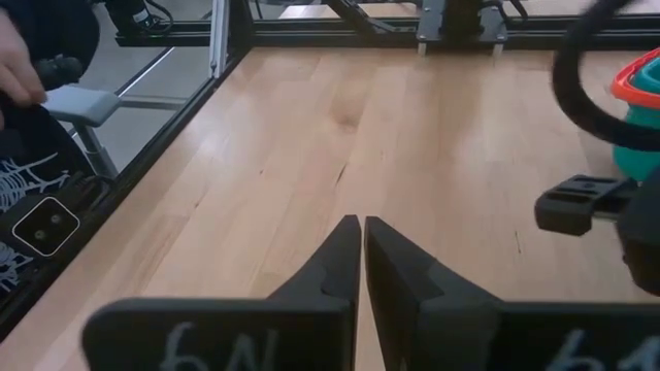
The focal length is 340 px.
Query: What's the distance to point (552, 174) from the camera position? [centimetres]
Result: 32.2 cm
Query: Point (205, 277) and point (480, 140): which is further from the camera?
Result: Point (480, 140)
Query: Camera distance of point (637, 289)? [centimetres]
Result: 23.9 cm
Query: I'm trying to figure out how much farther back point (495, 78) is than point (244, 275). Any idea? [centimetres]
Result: 16.3 cm
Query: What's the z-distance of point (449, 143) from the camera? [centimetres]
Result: 36.9 cm
